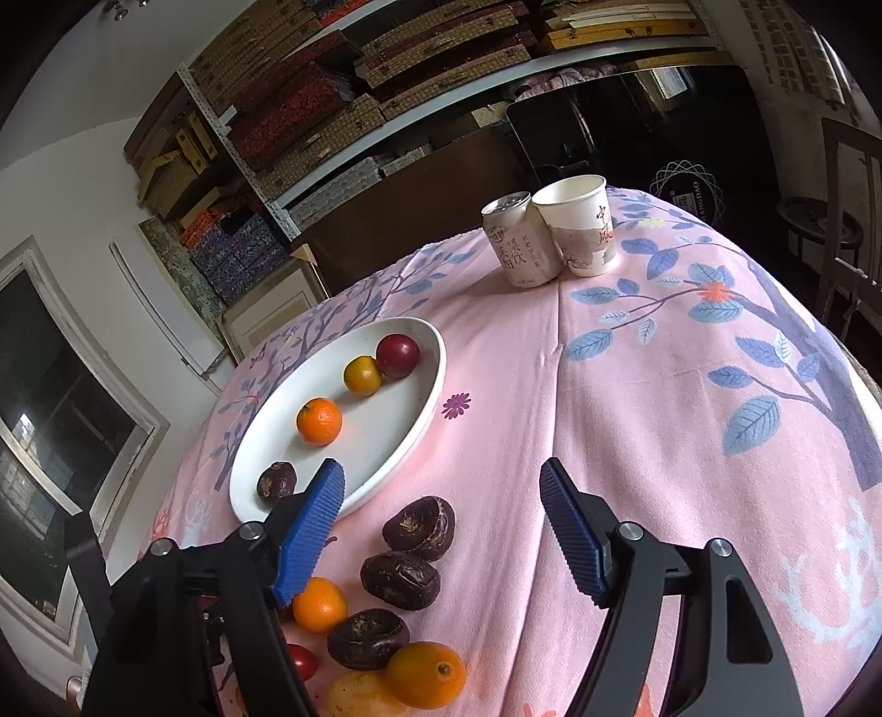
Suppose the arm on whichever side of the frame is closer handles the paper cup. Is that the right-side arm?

Yes

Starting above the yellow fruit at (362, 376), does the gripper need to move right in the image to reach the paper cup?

Yes

